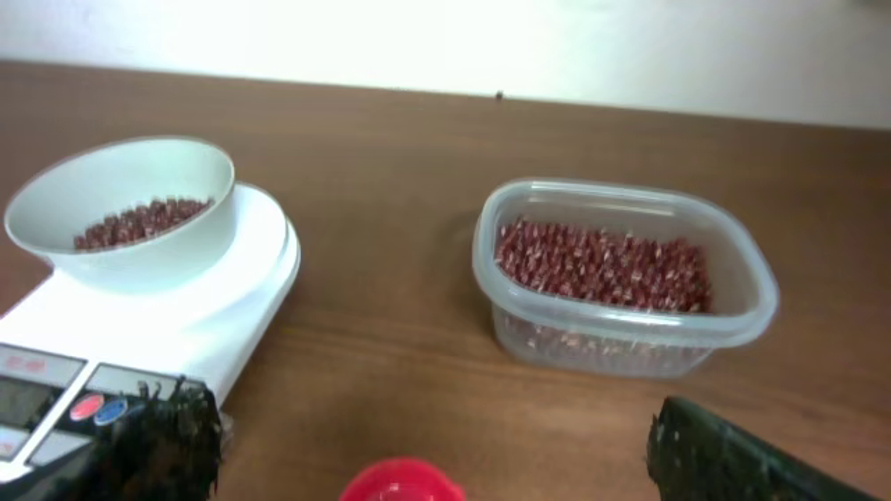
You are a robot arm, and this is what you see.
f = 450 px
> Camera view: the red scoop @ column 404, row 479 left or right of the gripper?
left
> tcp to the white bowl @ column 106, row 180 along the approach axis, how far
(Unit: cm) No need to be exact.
22
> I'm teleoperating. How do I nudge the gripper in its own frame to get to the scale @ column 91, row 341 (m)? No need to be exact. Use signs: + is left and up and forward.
(0.21, -0.09, 0.14)
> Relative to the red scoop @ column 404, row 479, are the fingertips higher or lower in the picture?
Higher
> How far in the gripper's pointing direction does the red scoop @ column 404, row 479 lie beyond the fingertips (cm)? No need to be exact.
7
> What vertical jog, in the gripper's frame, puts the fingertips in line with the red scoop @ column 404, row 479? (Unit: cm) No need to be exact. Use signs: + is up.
-11
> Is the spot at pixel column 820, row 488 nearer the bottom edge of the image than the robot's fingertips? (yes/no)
Yes
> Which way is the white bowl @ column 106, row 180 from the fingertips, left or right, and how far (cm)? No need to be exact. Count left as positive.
23
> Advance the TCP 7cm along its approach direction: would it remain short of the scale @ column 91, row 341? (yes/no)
Yes
